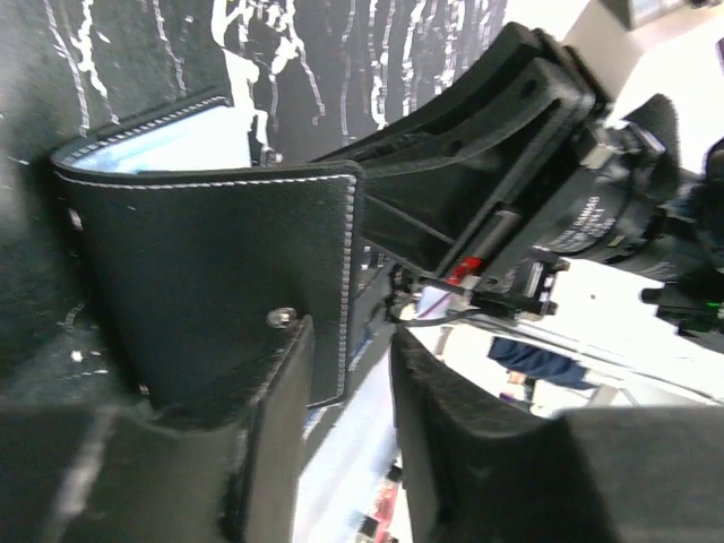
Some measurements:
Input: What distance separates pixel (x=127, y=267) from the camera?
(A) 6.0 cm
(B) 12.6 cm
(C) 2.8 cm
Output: B
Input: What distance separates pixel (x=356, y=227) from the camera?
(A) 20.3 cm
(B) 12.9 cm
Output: B
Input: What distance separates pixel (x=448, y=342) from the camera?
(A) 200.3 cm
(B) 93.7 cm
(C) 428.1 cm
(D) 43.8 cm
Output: B
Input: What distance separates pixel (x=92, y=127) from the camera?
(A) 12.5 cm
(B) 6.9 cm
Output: A
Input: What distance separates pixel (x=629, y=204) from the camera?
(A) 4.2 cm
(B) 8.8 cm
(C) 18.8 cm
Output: C
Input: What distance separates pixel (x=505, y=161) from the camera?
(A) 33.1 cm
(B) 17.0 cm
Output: B
